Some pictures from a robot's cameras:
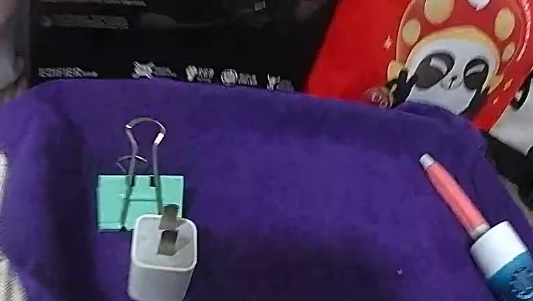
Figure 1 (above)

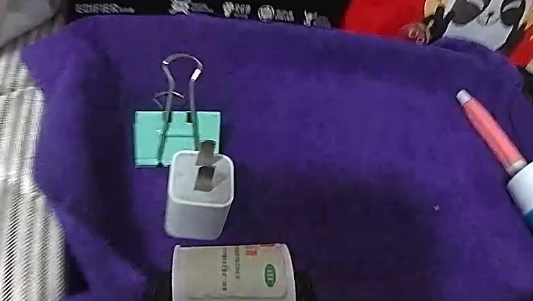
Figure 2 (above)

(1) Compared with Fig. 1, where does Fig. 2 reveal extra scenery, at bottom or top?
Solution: bottom
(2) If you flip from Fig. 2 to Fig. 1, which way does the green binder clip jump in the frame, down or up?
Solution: down
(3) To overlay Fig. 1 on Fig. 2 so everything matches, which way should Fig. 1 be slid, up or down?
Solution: up
